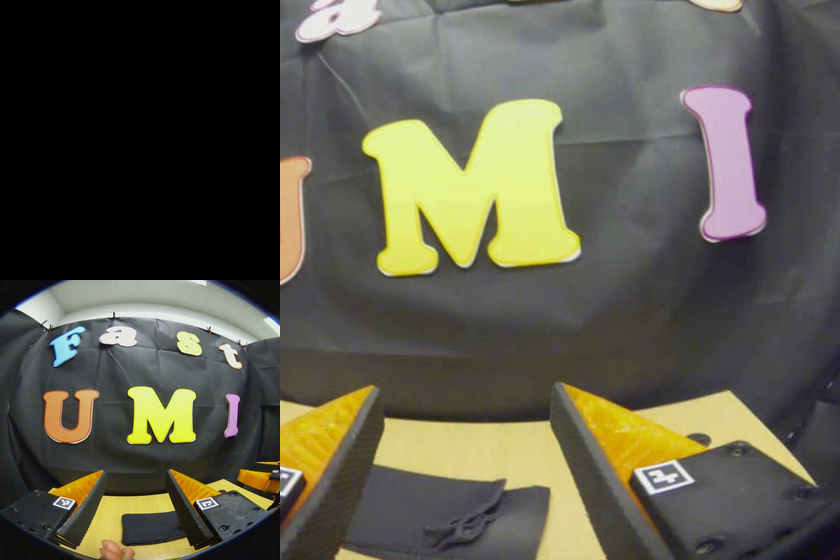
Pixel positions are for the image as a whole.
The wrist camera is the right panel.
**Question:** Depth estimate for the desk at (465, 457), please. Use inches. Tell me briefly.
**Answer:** Estimated at 23.7 inches.

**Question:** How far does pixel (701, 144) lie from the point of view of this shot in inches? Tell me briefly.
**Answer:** About 22.7 inches.

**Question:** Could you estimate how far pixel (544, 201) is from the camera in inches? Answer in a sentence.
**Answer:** Pixel (544, 201) sits about 24.3 inches away.

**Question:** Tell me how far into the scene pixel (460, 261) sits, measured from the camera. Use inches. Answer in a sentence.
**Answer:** The camera is 25.1 inches from pixel (460, 261).

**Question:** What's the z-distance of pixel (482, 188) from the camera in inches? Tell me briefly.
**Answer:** 24.1 inches from the camera.

